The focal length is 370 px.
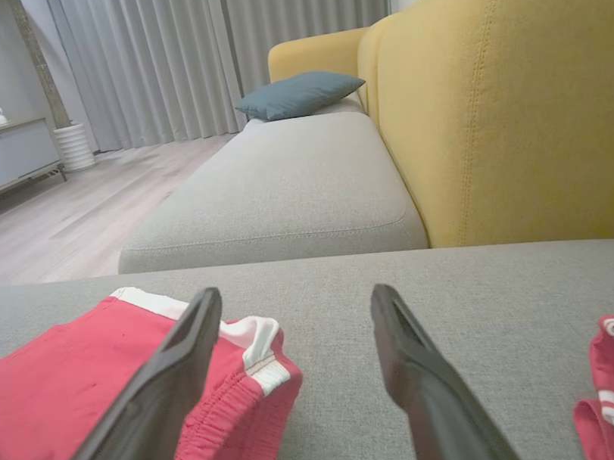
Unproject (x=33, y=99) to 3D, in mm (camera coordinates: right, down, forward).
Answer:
(-2297, -1101, 3103)

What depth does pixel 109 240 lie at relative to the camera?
5.368 ft

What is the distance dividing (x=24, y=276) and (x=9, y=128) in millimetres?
1648

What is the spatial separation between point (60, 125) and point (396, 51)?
10.590 feet

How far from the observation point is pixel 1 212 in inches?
93.23

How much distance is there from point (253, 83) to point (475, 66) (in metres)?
3.469

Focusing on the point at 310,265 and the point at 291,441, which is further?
the point at 310,265

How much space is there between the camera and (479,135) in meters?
0.490

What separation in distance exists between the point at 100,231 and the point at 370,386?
6.051ft

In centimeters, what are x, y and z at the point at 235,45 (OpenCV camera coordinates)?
(-65.4, -167.7, 354.4)

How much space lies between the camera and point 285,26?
3.457 m

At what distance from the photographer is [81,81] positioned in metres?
3.727

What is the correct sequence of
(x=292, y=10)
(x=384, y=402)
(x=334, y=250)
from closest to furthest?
1. (x=384, y=402)
2. (x=334, y=250)
3. (x=292, y=10)

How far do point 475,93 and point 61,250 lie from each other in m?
1.748

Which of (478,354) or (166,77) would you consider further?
(166,77)

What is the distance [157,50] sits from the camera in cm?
357.2

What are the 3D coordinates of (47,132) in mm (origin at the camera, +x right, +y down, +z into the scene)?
(-1993, -749, 2826)

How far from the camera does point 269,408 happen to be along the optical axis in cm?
17.7

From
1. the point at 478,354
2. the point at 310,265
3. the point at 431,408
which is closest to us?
the point at 431,408

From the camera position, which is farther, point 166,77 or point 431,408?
point 166,77

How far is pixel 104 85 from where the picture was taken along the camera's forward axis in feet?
12.249

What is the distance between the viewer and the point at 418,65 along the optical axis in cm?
69.6

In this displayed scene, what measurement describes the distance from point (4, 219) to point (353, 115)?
221.5 cm
